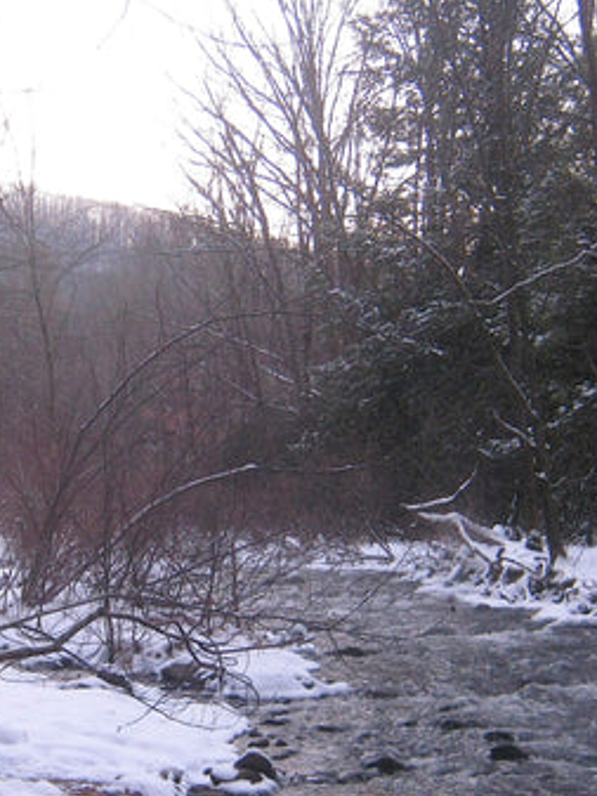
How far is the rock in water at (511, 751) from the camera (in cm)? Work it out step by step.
Edges: (489, 753), (528, 755)
Actual size ~ 28.9 cm
Size in the image = sqrt((528 - 489)**2 + (755 - 753)**2) = 39 px
Focal length ~ 1080 px
Distance from the camera = focal length * actual size / size in the image = 1080 * 28.9 / 39 = 800.3 cm
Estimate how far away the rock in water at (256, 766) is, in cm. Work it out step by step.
Edges: (234, 767), (276, 769)
Actual size ~ 29.9 cm
Size in the image = sqrt((276 - 234)**2 + (769 - 767)**2) = 42 px
Distance from the camera = focal length * actual size / size in the image = 1080 * 29.9 / 42 = 768.9 cm
